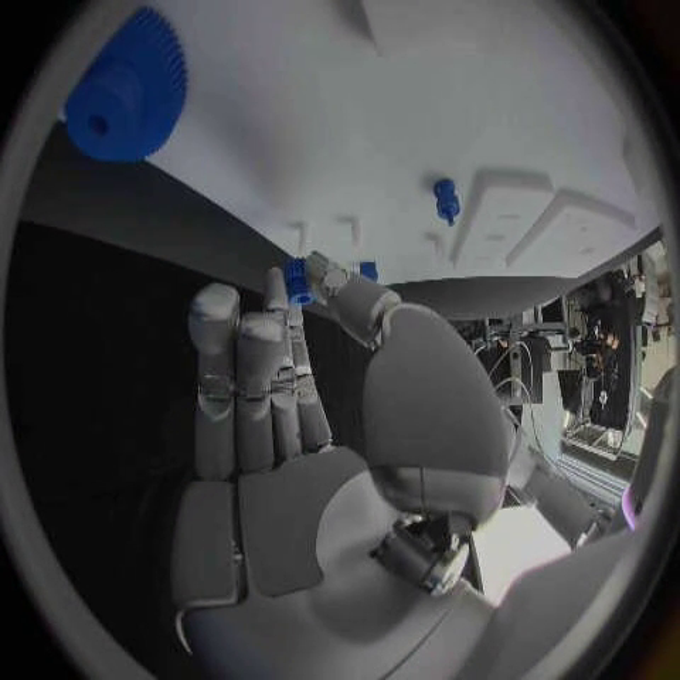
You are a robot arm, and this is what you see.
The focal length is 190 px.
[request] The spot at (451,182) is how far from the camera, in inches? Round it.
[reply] 3in.
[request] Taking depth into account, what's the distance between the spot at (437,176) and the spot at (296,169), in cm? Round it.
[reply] Straight line: 8cm.
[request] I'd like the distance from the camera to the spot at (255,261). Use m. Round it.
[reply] About 0.21m.
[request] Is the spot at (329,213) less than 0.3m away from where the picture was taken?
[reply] Yes
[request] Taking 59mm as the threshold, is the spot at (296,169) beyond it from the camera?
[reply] Yes
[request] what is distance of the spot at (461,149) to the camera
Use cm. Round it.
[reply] 7cm, roughly.
